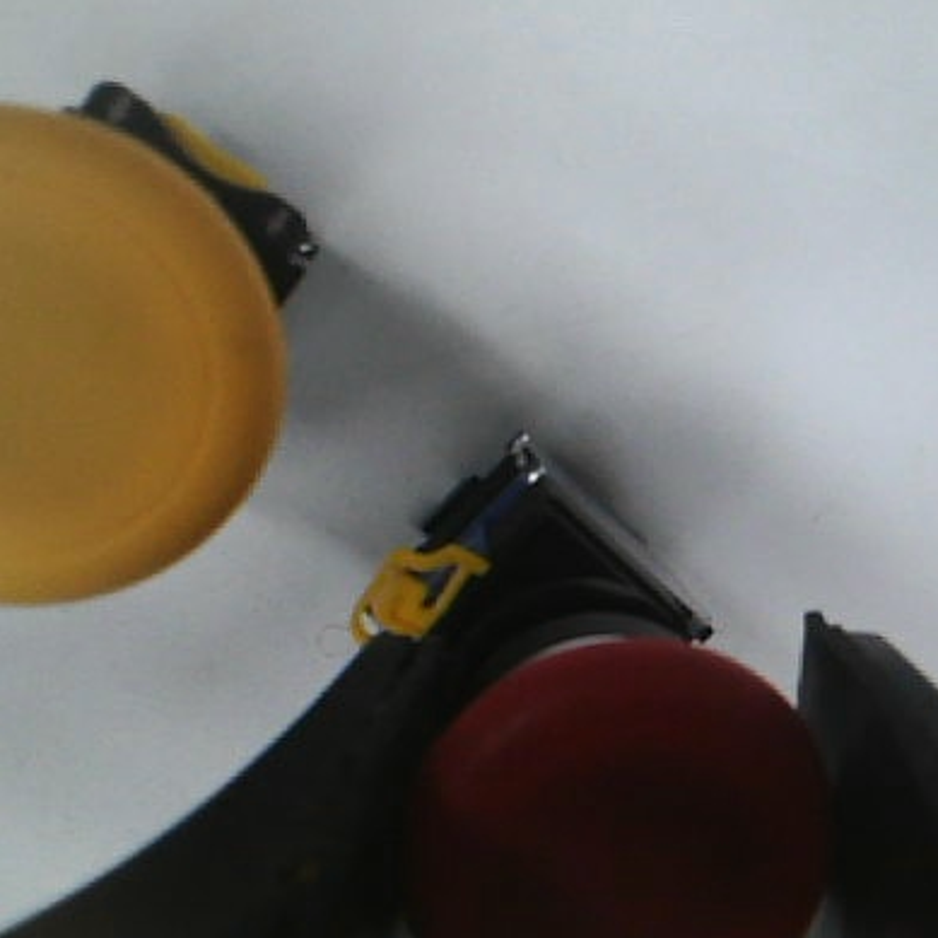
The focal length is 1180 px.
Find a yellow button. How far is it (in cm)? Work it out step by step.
Pixel: (66, 338)
Endpoints: (63, 116), (63, 599)
Apparent size = 599 - 116 = 483 px
True size ≈ 3.6 cm
Distance = focal length × true size / apparent size = 1180 × 3.6 / 483 = 8.8 cm
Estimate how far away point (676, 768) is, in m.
0.100
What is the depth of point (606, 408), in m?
0.177
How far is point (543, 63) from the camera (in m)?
0.164
